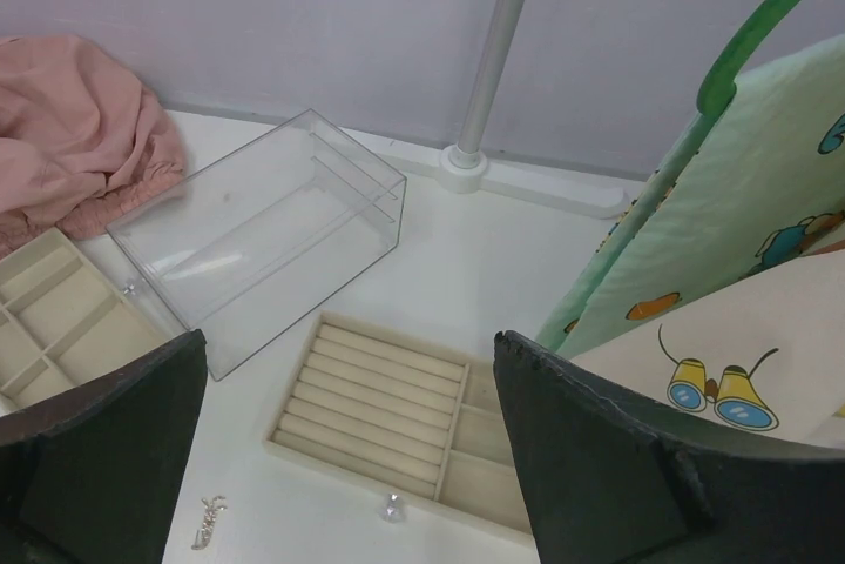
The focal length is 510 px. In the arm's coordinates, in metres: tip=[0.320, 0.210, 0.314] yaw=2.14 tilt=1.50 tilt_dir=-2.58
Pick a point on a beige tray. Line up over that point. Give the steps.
Beige tray: pixel (42, 326)
Where the gripper would land: (353, 525)
Gap right in the image ≈ -0.298 m
Gap up in the image ≈ 0.174 m
Image right, in the arm's axes = (cos(yaw), sin(yaw)) = (cos(2.14), sin(2.14)) = (-0.539, 0.842)
Image up, in the arm's axes = (-sin(yaw), cos(yaw)) = (-0.842, -0.539)
Move = gap right × image right + gap up × image up = -0.298 × (-0.539, 0.842) + 0.174 × (-0.842, -0.539) = (0.014, -0.345) m
Target = tip + move = (0.320, 0.210) + (0.014, -0.345) = (0.334, -0.135) m
Distance to move = √(0.014² + (-0.345)²) = 0.345 m
Lined up to begin with (within 0.02 m)? 0.345 ≥ 0.02, so no
